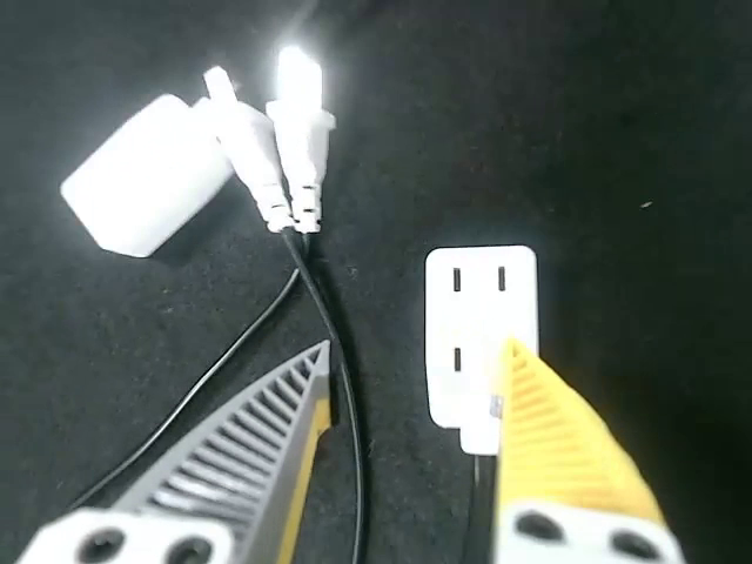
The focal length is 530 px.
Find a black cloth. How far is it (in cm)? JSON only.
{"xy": [572, 129], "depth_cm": 16.3}
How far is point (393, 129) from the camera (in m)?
0.17
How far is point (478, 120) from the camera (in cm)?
16.9
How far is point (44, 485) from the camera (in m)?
0.19
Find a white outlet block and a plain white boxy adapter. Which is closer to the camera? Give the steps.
White outlet block: pixel (482, 288), depth ≈ 14.6 cm
Plain white boxy adapter: pixel (162, 165), depth ≈ 16.9 cm
Comparison: 14.6 < 16.9
Closer: white outlet block
